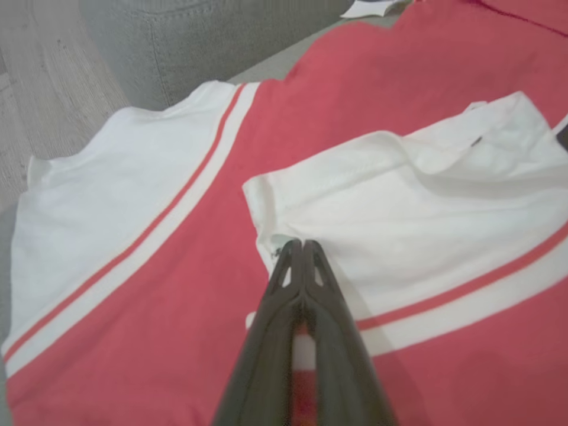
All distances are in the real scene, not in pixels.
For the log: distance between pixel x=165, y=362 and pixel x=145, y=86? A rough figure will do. about 282 millimetres
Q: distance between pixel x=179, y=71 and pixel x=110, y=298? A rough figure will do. about 232 millimetres
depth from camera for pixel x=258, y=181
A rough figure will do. about 127 millimetres
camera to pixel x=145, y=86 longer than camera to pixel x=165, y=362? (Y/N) Y
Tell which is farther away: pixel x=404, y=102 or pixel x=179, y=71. pixel x=179, y=71
